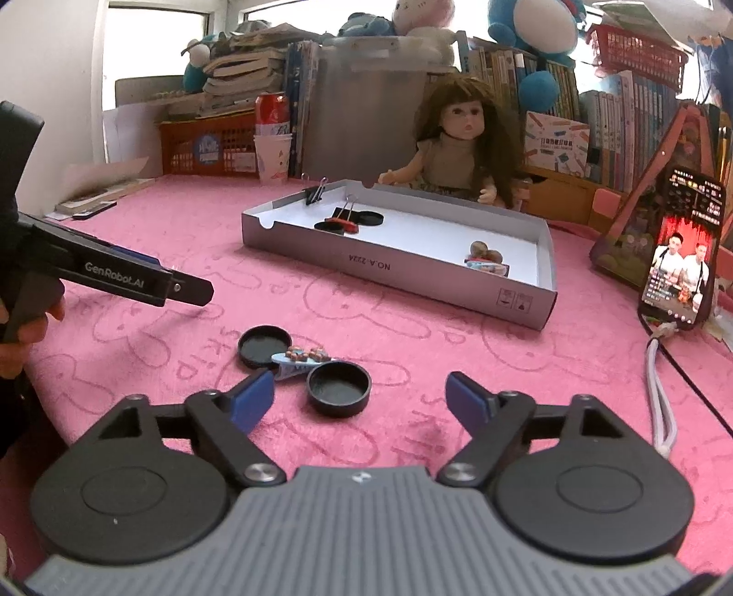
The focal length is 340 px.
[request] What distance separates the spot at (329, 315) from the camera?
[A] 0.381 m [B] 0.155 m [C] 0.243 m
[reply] [C] 0.243 m
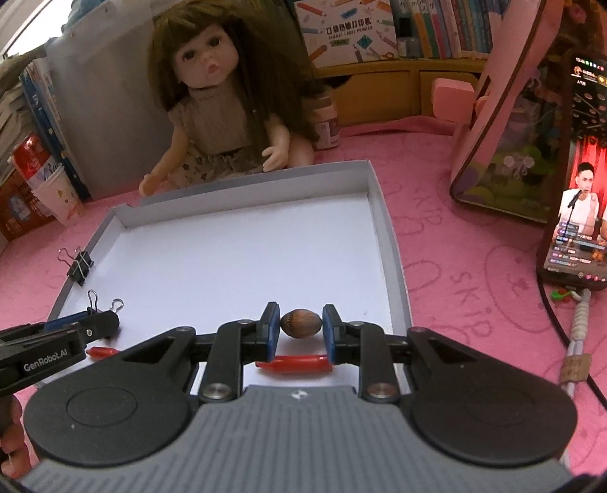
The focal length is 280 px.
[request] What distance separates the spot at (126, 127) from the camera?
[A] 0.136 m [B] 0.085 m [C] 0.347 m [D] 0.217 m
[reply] [C] 0.347 m
